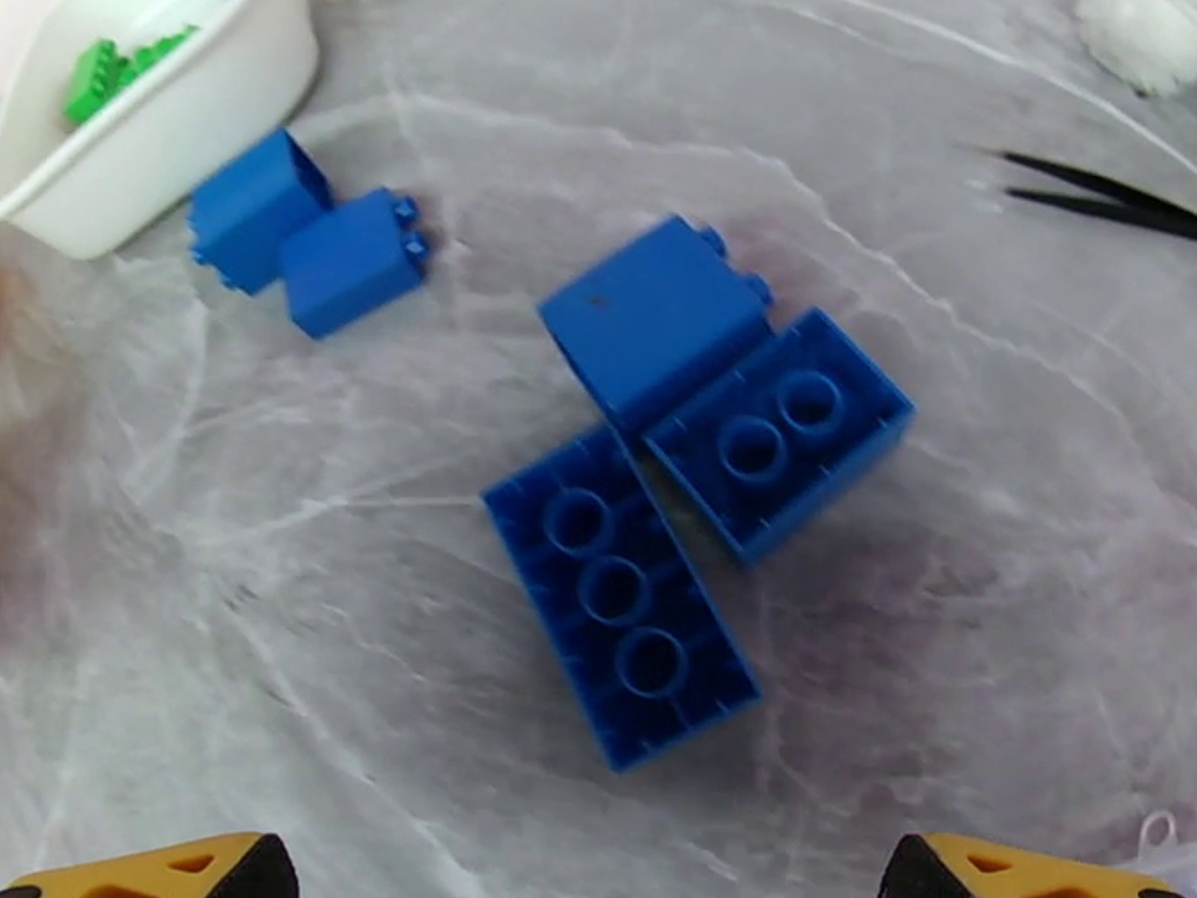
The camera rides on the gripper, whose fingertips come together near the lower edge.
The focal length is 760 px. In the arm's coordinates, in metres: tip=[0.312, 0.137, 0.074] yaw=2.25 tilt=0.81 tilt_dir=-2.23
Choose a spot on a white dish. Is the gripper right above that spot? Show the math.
White dish: pixel (187, 130)
Spot straight below the gripper: (669, 825)
Gap right in the picture ~ -0.152 m
Gap up in the picture ~ 0.215 m
Picture right, in the arm's axes = (cos(yaw), sin(yaw)) = (cos(2.25), sin(2.25)) = (-0.628, 0.778)
Picture up, in the arm's axes = (-sin(yaw), cos(yaw)) = (-0.778, -0.628)
Move = gap right * picture right + gap up * picture up = -0.152 * (-0.628, 0.778) + 0.215 * (-0.778, -0.628) = (-0.072, -0.253) m
New position = tip + move = (0.312, 0.137) + (-0.072, -0.253) = (0.240, -0.116) m
Length of the move = sqrt((-0.072)**2 + (-0.253)**2) = 0.263 m
Lined up (within 0.02 m)? 0.263 >= 0.02, so no
